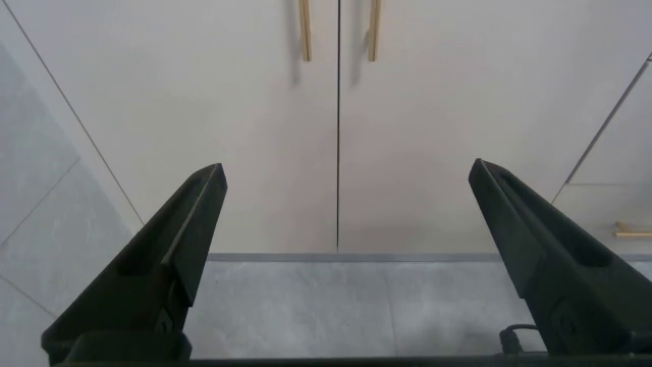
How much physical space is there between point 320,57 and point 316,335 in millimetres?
542

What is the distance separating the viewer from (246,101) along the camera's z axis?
0.451m

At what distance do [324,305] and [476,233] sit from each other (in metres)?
0.352

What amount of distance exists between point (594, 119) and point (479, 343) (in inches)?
18.31

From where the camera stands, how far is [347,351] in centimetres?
66.3

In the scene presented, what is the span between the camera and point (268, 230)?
650 millimetres

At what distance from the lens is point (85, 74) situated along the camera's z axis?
428 millimetres

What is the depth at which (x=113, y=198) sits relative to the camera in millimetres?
594

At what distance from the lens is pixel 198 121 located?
1.559ft

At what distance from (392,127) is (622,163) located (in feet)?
1.286

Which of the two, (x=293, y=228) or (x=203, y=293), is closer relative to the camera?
(x=293, y=228)

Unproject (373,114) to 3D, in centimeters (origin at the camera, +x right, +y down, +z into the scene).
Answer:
(7.1, -10.2, 46.3)

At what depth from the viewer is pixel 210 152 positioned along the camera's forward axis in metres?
0.514

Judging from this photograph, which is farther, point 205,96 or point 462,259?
point 462,259

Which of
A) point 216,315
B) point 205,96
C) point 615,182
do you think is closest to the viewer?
point 205,96

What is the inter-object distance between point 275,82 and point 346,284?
1.648 ft

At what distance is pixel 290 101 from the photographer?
45.0 centimetres

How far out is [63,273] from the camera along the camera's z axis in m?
0.504

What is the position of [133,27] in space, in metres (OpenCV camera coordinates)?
(-0.220, -0.188, 0.385)

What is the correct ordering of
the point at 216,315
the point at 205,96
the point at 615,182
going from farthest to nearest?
the point at 216,315 → the point at 615,182 → the point at 205,96

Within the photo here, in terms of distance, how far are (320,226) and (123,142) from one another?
359 mm

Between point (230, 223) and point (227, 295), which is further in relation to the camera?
point (227, 295)

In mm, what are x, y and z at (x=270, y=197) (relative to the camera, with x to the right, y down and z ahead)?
(-91, 17, 584)
